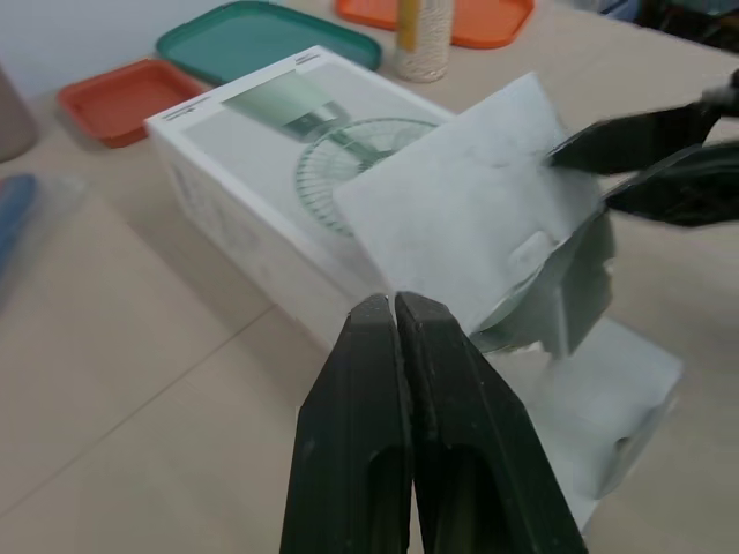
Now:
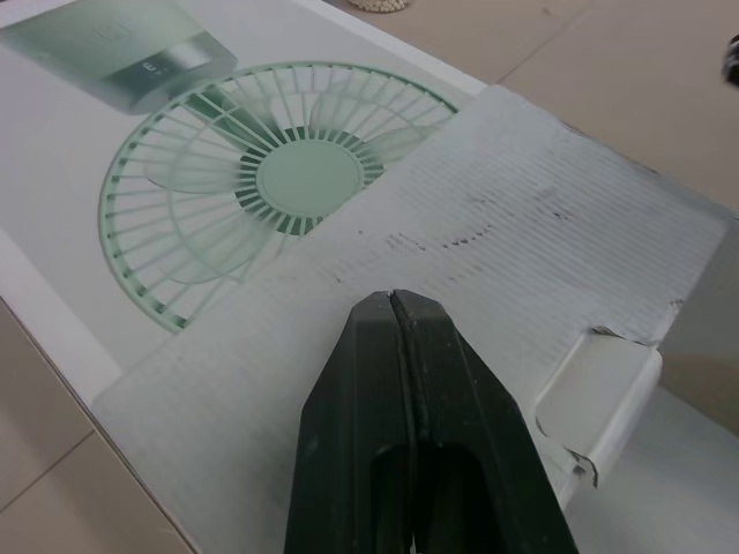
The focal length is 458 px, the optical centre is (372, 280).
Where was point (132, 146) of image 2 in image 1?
[305, 158]
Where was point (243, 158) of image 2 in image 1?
[360, 164]
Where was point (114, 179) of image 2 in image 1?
[299, 173]
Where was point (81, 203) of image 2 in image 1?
[287, 182]
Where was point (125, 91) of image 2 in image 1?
[296, 132]
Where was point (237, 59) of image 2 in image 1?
[351, 116]
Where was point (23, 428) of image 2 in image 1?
[215, 318]
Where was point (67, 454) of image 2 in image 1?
[242, 331]
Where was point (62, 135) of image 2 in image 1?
[271, 152]
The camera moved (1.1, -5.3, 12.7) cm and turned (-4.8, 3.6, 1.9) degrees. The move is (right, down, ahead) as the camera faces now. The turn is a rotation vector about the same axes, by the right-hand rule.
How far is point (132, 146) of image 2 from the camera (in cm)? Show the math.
In image 1: (305, 158)
Lens distortion: small
With the camera's turn undone = (305, 158) rotated by (4.8, -3.6, -1.9) degrees = (268, 117)
Parallax in x = 268 - 132 = 136 px
Pixels from centre = 268 - 372 = -104 px
Depth = (focal length × move right - pixels from centre × move ahead) / parallax = (458 × 1.1 - (-104) × 12.7) / 136 = (503.8 - (-1320.8)) / 136 = 1824.6 / 136 = 13.4 cm
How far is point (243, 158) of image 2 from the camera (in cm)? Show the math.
In image 1: (360, 164)
Lens distortion: small
With the camera's turn undone = (360, 164) rotated by (4.8, -3.6, -1.9) degrees = (326, 123)
Parallax in x = 326 - 243 = 83 px
Pixels from centre = 326 - 372 = -46 px
Depth = (focal length × move right - pixels from centre × move ahead) / parallax = (458 × 1.1 - (-46) × 12.7) / 83 = (503.8 - (-584.2)) / 83 = 1088 / 83 = 13.1 cm
